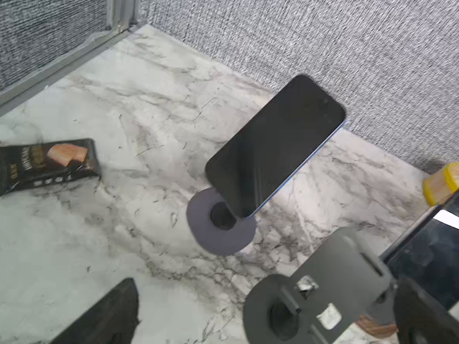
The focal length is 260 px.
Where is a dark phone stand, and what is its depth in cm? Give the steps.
Position in the image: (221, 232)
Opposite edges: (188, 203), (247, 245)
Span in the image = sqrt((247 - 188)**2 + (245 - 203)**2) = 72 px
Actual span ~ 8.0 cm
Depth = focal length * actual span / span in the image = 260 * 8.0 / 72 = 28.9 cm
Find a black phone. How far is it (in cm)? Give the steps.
Position in the image: (286, 133)
Opposite edges: (222, 196), (326, 92)
Span in the image = sqrt((326 - 222)**2 + (196 - 92)**2) = 147 px
Actual span ~ 14.0 cm
Depth = focal length * actual span / span in the image = 260 * 14.0 / 147 = 24.8 cm
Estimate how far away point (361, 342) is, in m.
0.28
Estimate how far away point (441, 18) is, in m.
0.47
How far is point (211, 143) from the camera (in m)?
0.37
